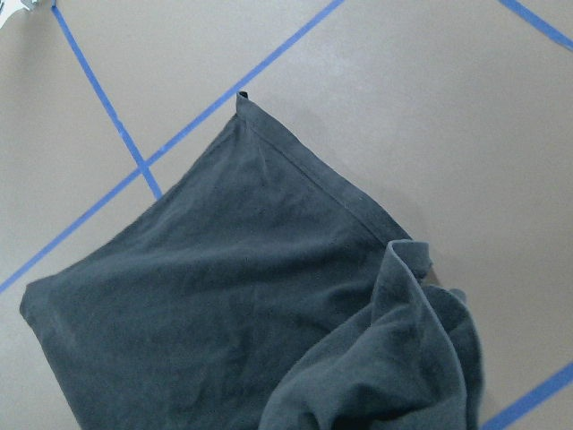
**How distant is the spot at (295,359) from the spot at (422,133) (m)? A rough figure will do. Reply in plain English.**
distance from the spot at (422,133) to the spot at (295,359) is roughly 0.23 m

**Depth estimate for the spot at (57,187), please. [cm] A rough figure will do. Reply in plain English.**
Measured from the camera, the spot at (57,187) is 52 cm away.

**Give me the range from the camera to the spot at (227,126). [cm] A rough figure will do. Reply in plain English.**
From the viewpoint of this photo, the spot at (227,126) is 45 cm away.

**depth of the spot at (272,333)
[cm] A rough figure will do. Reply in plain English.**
The range from the camera to the spot at (272,333) is 37 cm.

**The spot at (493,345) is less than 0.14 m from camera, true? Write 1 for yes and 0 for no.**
0

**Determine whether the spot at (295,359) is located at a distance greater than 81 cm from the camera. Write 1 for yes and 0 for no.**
0

